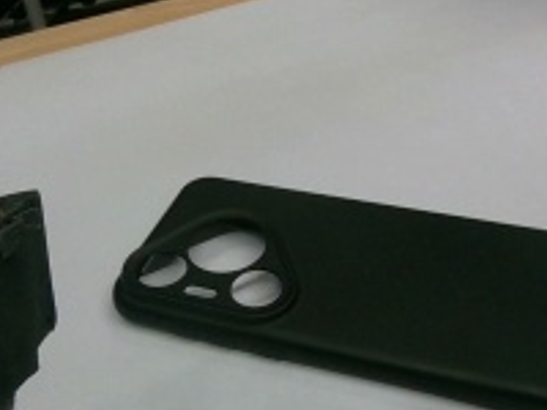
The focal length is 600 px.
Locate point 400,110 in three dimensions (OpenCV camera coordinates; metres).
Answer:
(0.067, -0.050, 0.311)

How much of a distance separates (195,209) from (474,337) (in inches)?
4.57

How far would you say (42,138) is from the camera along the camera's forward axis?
30.7cm

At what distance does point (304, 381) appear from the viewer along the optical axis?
187 mm

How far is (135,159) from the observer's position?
0.942 feet

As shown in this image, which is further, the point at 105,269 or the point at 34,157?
the point at 34,157

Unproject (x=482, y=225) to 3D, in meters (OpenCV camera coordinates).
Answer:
(0.079, 0.008, 0.223)

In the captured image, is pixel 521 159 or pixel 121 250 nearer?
pixel 121 250

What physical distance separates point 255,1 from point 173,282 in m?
0.292

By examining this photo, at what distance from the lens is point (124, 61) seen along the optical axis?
371mm

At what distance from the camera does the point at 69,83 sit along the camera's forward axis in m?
0.353

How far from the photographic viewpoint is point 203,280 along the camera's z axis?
0.209 meters

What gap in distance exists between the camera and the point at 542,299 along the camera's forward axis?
0.639 ft

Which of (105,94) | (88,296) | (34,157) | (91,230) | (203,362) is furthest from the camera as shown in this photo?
(105,94)

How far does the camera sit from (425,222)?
0.743 ft

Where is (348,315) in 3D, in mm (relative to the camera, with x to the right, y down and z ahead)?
(25, 36, 194)

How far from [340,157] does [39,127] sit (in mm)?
160

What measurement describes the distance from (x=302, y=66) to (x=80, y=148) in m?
0.138

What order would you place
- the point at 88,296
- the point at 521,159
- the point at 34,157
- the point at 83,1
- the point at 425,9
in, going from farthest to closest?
the point at 83,1 → the point at 425,9 → the point at 34,157 → the point at 521,159 → the point at 88,296

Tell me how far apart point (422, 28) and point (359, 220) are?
21.0 cm

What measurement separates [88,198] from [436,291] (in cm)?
15.6

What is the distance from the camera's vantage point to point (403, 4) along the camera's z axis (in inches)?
16.64
